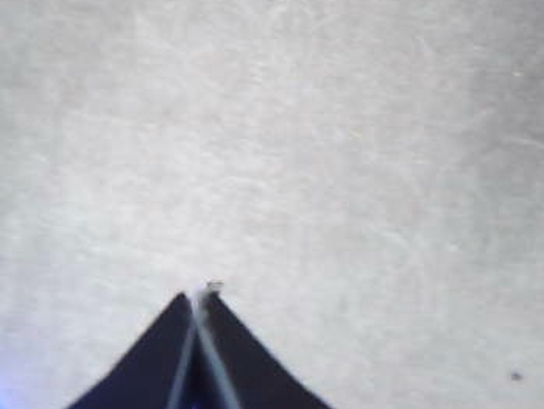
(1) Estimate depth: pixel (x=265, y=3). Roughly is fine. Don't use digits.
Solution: Twenty-eight centimetres.
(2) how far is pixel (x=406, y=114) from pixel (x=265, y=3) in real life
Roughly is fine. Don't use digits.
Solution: Seven centimetres.
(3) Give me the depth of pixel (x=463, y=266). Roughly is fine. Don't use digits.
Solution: Twenty-seven centimetres.
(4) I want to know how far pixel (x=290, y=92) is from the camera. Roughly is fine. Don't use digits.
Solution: Twenty-eight centimetres.
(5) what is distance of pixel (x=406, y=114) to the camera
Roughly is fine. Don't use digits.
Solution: Twenty-seven centimetres.
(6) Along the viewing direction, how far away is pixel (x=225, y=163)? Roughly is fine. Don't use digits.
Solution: Twenty-eight centimetres.
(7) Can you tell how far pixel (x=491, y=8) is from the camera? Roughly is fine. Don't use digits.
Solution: Twenty-seven centimetres.
